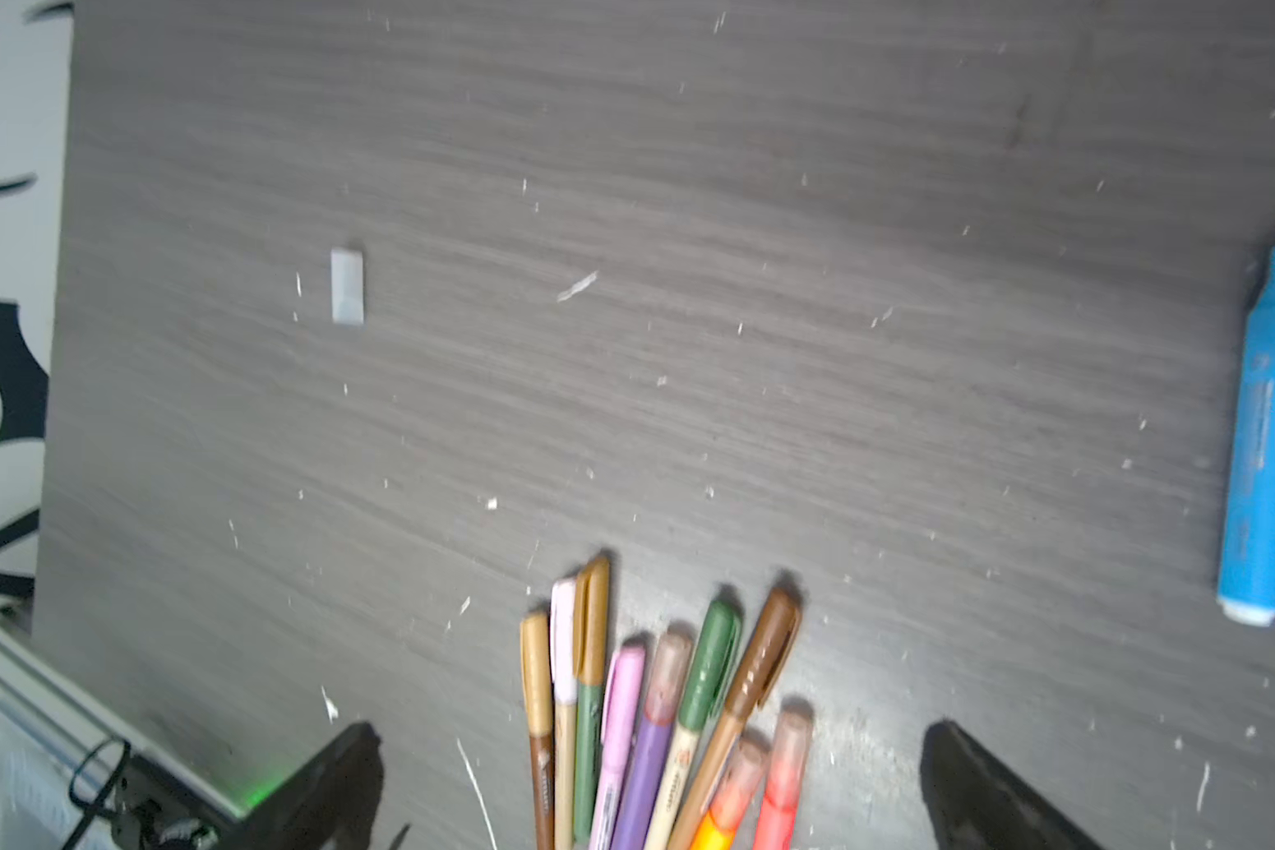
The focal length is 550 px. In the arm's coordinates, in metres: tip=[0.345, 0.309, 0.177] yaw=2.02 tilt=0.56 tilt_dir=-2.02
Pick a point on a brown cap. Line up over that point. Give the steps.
Brown cap: pixel (775, 629)
Going straight down, the gripper lands at: (801, 542)
Offset right in the image: about -0.008 m
Offset up in the image: about -0.033 m
Image right, in the arm's axes = (cos(yaw), sin(yaw)) = (cos(2.02), sin(2.02)) = (-0.434, 0.901)
Image up, in the arm's axes = (-sin(yaw), cos(yaw)) = (-0.901, -0.434)
Move = offset right * image right + offset up * image up = -0.008 * (-0.434, 0.901) + (-0.033) * (-0.901, -0.434) = (0.033, 0.007) m
Goal = tip + move = (0.345, 0.309) + (0.033, 0.007) = (0.378, 0.316) m
Length of the move = sqrt(0.033^2 + 0.007^2) = 0.034 m
Lined up before the move (within 0.02 m)? 0.034 >= 0.02, so no
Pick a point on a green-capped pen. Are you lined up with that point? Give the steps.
Green-capped pen: pixel (720, 629)
Going straight down, the gripper lands at: (801, 542)
Offset right in the image: about -0.033 m
Offset up in the image: about -0.036 m
Image right, in the arm's axes = (cos(yaw), sin(yaw)) = (cos(2.02), sin(2.02)) = (-0.434, 0.901)
Image up, in the arm's axes = (-sin(yaw), cos(yaw)) = (-0.901, -0.434)
Move = offset right * image right + offset up * image up = -0.033 * (-0.434, 0.901) + (-0.036) * (-0.901, -0.434) = (0.047, -0.014) m
Goal = tip + move = (0.345, 0.309) + (0.047, -0.014) = (0.392, 0.295) m
Length of the move = sqrt(0.047^2 + (-0.014)^2) = 0.049 m
Lined up (within 0.02 m)? 0.049 >= 0.02, so no
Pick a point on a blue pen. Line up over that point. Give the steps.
Blue pen: pixel (1274, 385)
Going straight down, the gripper lands at: (801, 542)
Offset right in the image: about 0.153 m
Offset up in the image: about 0.064 m
Image right, in the arm's axes = (cos(yaw), sin(yaw)) = (cos(2.02), sin(2.02)) = (-0.434, 0.901)
Image up, in the arm's axes = (-sin(yaw), cos(yaw)) = (-0.901, -0.434)
Move = offset right * image right + offset up * image up = 0.153 * (-0.434, 0.901) + 0.064 * (-0.901, -0.434) = (-0.124, 0.110) m
Goal = tip + move = (0.345, 0.309) + (-0.124, 0.110) = (0.221, 0.419) m
Length of the move = sqrt((-0.124)^2 + 0.110^2) = 0.166 m
Lined up before the move (within 0.02 m)? 0.166 >= 0.02, so no
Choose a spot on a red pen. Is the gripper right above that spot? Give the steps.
Red pen: pixel (792, 739)
Going straight down, the gripper lands at: (801, 542)
Offset right in the image: about -0.002 m
Offset up in the image: about -0.081 m
Image right, in the arm's axes = (cos(yaw), sin(yaw)) = (cos(2.02), sin(2.02)) = (-0.434, 0.901)
Image up, in the arm's axes = (-sin(yaw), cos(yaw)) = (-0.901, -0.434)
Move = offset right * image right + offset up * image up = -0.002 * (-0.434, 0.901) + (-0.081) * (-0.901, -0.434) = (0.074, 0.033) m
Goal = tip + move = (0.345, 0.309) + (0.074, 0.033) = (0.419, 0.342) m
Length of the move = sqrt(0.074^2 + 0.033^2) = 0.081 m
Lined up (within 0.02 m)? 0.081 >= 0.02, so no
